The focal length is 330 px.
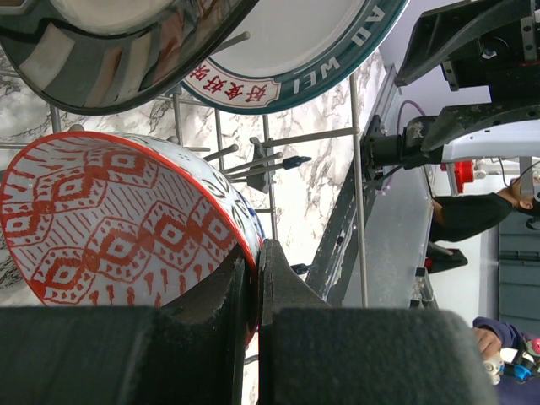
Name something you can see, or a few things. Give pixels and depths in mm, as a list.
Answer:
- red-patterned bowl [110,229]: 168 mm

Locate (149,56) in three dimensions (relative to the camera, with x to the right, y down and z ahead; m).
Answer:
(-0.042, -0.051, 0.111)

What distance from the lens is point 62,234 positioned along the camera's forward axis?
16.1 cm

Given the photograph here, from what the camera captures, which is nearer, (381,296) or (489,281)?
(381,296)

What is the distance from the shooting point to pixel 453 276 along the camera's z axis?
2.450m

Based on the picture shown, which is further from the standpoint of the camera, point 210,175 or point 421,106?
point 421,106

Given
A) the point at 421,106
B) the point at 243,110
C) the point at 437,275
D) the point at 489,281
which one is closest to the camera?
the point at 243,110

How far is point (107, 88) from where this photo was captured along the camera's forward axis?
0.399ft

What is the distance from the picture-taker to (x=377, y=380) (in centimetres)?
2.9

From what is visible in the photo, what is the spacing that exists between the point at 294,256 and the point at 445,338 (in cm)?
43.5

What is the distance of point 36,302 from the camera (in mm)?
210

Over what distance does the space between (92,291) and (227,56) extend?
17.4cm

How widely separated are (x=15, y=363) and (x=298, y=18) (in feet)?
0.736

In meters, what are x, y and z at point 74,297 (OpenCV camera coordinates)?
(-0.100, 0.046, 0.166)

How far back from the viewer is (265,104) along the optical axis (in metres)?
0.211

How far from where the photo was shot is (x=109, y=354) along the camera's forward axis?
31 mm

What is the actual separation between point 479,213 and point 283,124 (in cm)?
177.4

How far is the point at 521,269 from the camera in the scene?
2272mm
